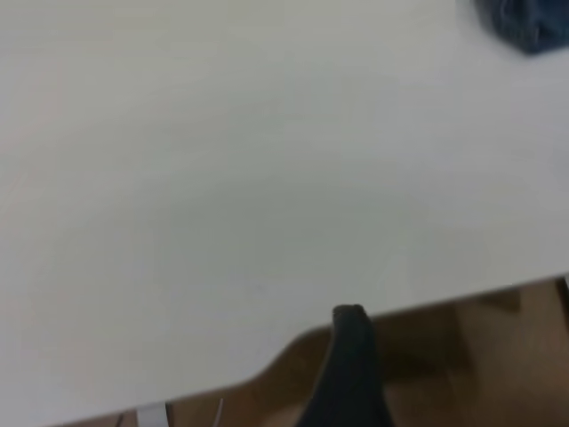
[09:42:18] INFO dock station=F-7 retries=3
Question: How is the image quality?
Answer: Soft and blurry.

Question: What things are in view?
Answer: A pale flat surface, a bit of dark blue fabric, a dark gripper part, and a brown area beyond the surface's edge.

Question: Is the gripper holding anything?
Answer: No, the gripper doesn't appear to be holding anything.

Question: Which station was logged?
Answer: The logged station was F-7.

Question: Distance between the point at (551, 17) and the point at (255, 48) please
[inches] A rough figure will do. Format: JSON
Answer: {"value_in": 10}

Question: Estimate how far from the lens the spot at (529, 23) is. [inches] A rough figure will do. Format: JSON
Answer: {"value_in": 18}

